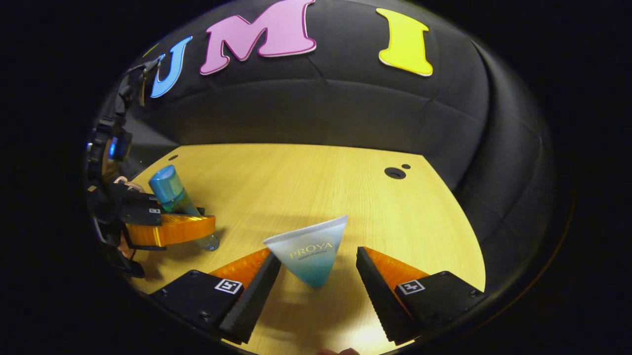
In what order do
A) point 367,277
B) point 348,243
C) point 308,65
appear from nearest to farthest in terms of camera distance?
point 367,277 < point 348,243 < point 308,65

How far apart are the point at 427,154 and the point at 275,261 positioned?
0.539 meters

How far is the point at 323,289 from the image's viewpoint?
146 millimetres

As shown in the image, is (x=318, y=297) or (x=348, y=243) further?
(x=348, y=243)

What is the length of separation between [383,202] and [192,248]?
1.176 ft

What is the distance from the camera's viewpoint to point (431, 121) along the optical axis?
0.338 metres

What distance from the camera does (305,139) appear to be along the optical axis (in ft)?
1.576

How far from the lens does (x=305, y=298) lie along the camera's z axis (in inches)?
5.34

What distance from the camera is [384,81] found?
0.290 m

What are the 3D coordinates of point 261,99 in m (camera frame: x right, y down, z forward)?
(-0.160, -0.270, 0.378)

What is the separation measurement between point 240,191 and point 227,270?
25.7 centimetres

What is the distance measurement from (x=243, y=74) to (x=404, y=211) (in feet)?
1.799

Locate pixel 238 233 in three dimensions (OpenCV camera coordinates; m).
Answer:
(-0.128, 0.095, 0.223)

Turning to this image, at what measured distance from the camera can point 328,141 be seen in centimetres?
47.0

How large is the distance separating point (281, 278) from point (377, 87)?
47.7 centimetres

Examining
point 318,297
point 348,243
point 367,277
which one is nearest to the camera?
point 367,277

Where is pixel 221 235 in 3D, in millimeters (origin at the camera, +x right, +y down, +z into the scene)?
(-160, 102, 214)

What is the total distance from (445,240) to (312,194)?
267mm

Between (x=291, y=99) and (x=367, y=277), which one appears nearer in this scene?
(x=367, y=277)

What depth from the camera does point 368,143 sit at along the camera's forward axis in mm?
449

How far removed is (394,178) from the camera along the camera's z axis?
333 mm

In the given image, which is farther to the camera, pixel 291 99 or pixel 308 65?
pixel 291 99

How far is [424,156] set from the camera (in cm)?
43.4
